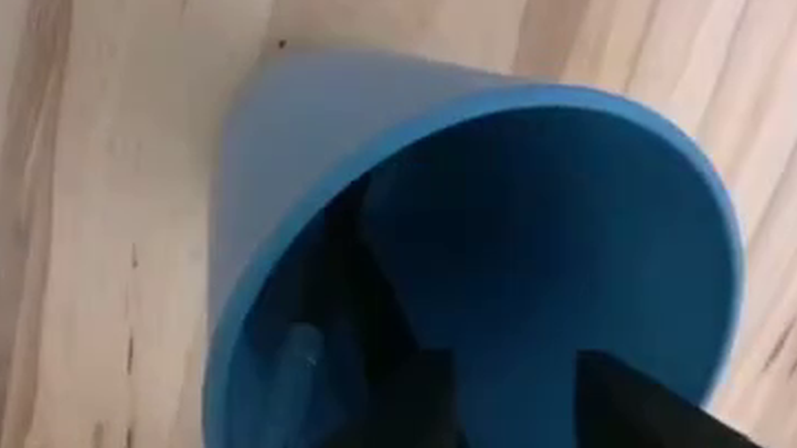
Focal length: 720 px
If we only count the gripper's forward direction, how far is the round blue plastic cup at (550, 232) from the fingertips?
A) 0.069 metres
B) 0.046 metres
B)
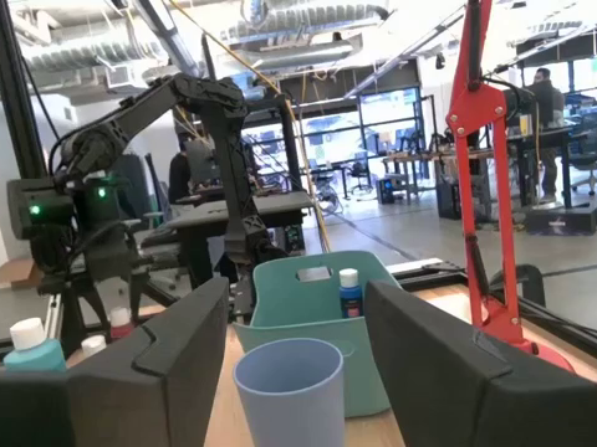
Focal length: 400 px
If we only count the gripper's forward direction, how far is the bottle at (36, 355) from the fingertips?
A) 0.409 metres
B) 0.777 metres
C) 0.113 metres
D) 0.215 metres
D)
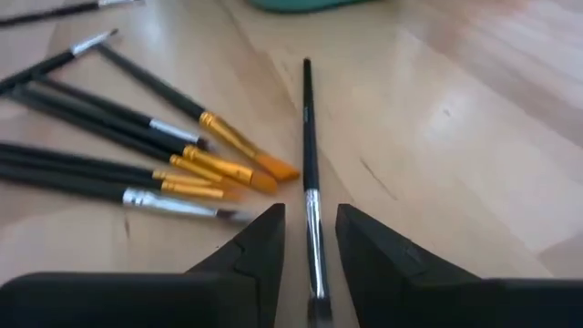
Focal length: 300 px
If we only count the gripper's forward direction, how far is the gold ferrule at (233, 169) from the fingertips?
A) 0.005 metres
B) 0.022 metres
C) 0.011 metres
B)
